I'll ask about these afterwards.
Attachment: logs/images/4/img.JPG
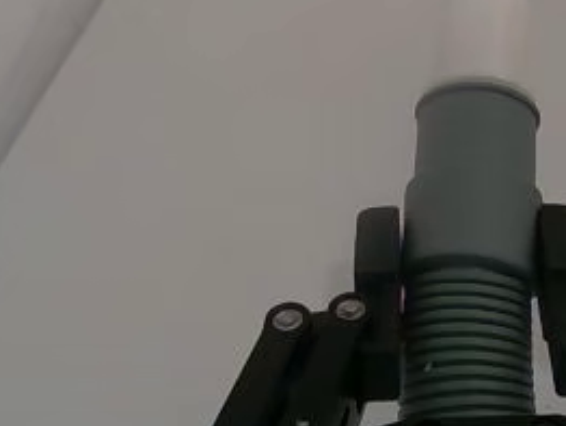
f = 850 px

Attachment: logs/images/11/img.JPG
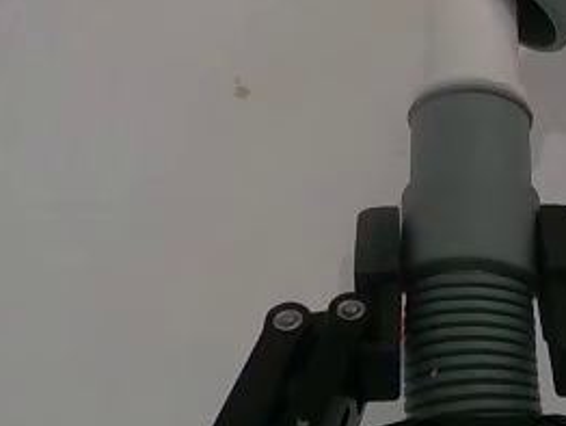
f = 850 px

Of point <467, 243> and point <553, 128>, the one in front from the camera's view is point <467, 243>.
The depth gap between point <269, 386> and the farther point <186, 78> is 15.8 cm.
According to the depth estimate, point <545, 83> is 25.3 cm from the camera.
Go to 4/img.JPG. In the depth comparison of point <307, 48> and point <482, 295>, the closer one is point <482, 295>.
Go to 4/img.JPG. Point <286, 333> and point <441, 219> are 3.3 cm apart.
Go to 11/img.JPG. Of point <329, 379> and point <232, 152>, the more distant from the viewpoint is point <232, 152>.
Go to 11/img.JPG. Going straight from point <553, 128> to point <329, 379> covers 14.3 cm.
